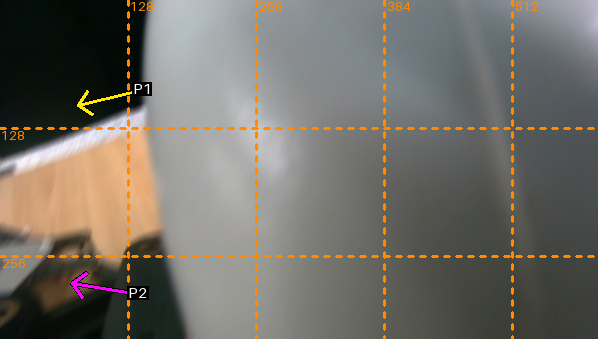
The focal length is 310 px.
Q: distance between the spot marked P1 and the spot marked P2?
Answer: 101.4 cm
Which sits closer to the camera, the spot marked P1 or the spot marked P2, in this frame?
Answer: the spot marked P2
